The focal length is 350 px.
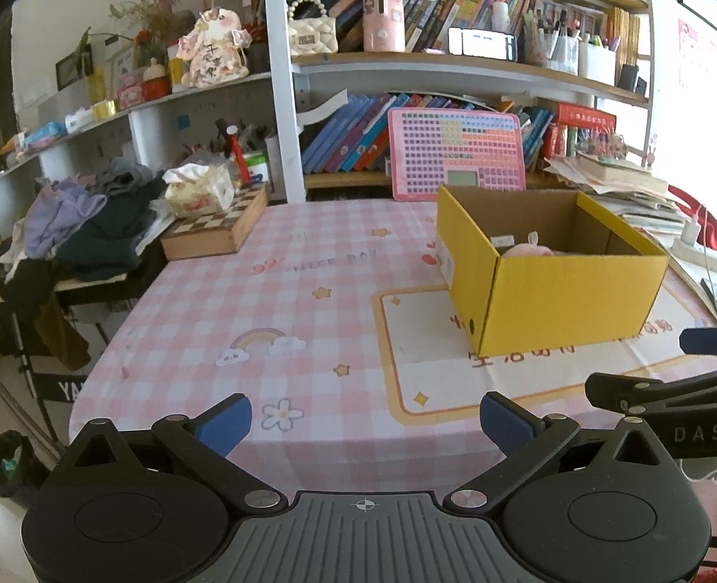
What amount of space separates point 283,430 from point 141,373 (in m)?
0.198

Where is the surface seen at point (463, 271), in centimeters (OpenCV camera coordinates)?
(11.7, -2.3, 38.0)

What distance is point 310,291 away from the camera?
466mm

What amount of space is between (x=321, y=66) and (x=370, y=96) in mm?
142

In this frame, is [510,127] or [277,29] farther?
[510,127]

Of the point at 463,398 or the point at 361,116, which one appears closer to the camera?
the point at 463,398

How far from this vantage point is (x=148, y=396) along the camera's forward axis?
12.42 inches

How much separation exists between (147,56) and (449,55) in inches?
31.28

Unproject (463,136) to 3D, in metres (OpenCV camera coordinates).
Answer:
(0.232, -0.350, 0.714)

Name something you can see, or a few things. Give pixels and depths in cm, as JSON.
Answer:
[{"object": "wooden chessboard case", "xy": [214, 227], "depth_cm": 56.1}, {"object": "tissue pack", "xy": [200, 190], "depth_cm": 58.0}]

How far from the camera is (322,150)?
0.787 meters

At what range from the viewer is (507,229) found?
1.595 ft

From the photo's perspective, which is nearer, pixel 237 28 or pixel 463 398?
pixel 463 398

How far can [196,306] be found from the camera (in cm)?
45.2

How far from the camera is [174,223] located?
0.619m

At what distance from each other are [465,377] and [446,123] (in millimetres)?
608

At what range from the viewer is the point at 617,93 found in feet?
1.977

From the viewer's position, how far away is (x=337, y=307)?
432mm
